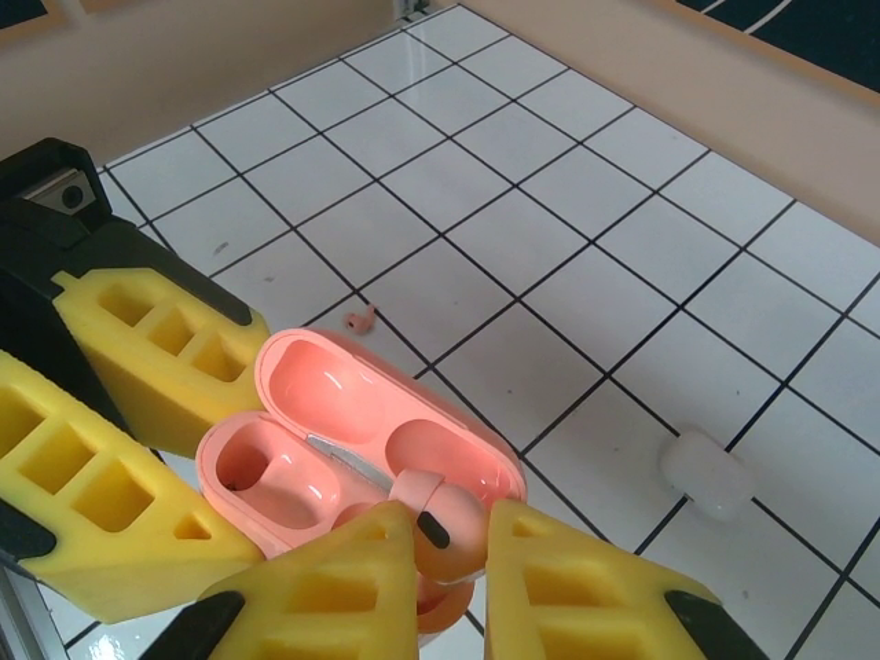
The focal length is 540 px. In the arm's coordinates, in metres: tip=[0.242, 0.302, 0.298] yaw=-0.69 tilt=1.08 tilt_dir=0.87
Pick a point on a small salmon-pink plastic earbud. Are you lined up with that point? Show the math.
Small salmon-pink plastic earbud: at (450, 516)
Where the gripper would land if lowered vertically: (451, 536)
Gap right in the image ≈ 0.000 m
Gap up in the image ≈ 0.001 m
Image right, in the arm's axes = (cos(yaw), sin(yaw)) = (cos(-0.69), sin(-0.69)) = (0.771, -0.637)
Image up, in the arm's axes = (-sin(yaw), cos(yaw)) = (0.637, 0.771)
Move = gap right × image right + gap up × image up = 0.000 × (0.771, -0.637) + 0.001 × (0.637, 0.771) = (0.001, 0.001) m
Goal = tip + move = (0.242, 0.302) + (0.001, 0.001) = (0.243, 0.303) m
Distance to move = √(0.001² + 0.001²) = 0.001 m
Lined up (within 0.02 m)? 0.001 < 0.02, so yes
